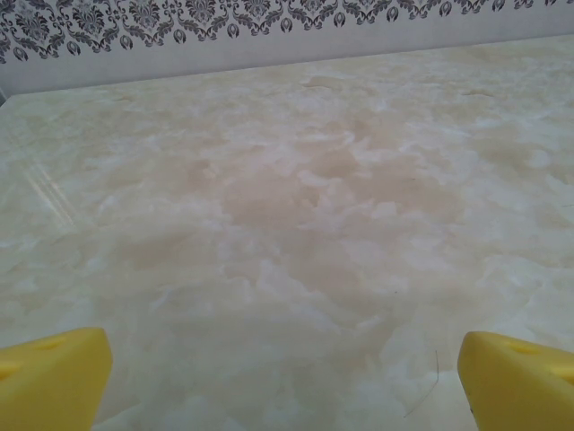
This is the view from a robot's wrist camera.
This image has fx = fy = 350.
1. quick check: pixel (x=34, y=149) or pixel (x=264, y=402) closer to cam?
The nearer one is pixel (x=264, y=402).
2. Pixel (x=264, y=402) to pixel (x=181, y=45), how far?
About 0.367 metres apart.
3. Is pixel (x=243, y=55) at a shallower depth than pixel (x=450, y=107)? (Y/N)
N
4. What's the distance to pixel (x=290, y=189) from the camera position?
It's 0.267 metres away.
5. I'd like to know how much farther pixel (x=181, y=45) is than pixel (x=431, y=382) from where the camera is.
That's about 0.219 metres.
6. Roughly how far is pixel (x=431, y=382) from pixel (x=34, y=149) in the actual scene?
Roughly 0.381 metres.
